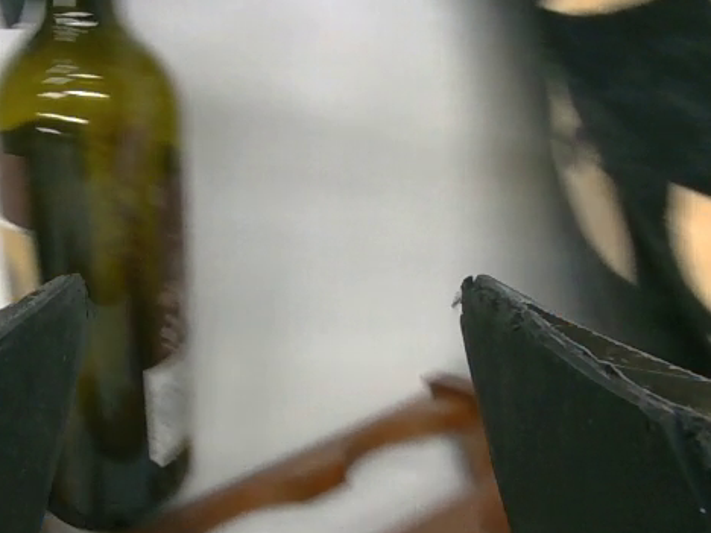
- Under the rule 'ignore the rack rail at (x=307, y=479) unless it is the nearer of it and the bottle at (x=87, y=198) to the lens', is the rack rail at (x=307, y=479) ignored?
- Yes.
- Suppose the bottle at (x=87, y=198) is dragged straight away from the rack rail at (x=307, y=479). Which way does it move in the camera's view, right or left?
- Left.
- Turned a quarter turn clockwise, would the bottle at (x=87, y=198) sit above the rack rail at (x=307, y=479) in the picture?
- Yes.
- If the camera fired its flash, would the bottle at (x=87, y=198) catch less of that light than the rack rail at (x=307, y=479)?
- No.
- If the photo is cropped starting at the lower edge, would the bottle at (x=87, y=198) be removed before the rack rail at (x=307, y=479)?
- No.
